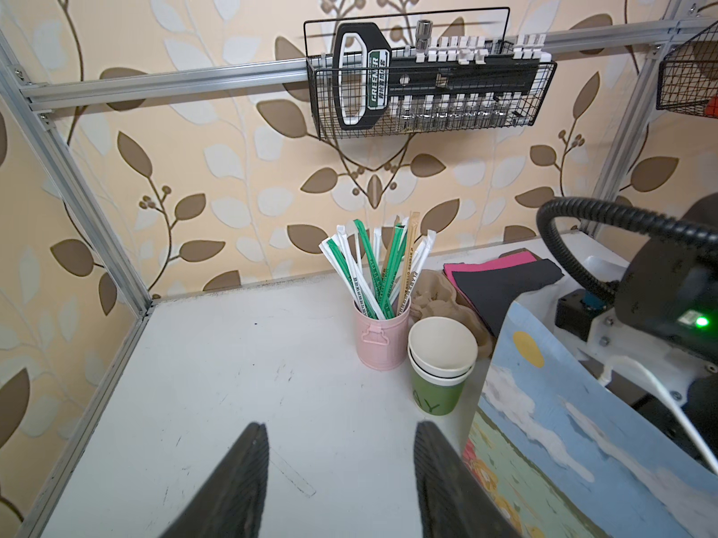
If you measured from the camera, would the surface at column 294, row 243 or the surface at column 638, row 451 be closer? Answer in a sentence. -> Measured from the camera, the closer of the surface at column 294, row 243 and the surface at column 638, row 451 is the surface at column 638, row 451.
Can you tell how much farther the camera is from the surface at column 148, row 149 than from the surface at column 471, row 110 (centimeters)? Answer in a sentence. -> The additional distance from the camera to the surface at column 148, row 149, beyond the surface at column 471, row 110, is 7.5 cm.
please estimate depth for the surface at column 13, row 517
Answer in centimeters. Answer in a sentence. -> The distance between the lens and the surface at column 13, row 517 is 39.2 cm.
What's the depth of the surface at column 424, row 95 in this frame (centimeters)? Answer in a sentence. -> The surface at column 424, row 95 has a depth from the camera of 46.7 cm.
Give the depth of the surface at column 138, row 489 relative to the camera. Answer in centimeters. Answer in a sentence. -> From where the picture was taken, the surface at column 138, row 489 is about 39.4 cm away.
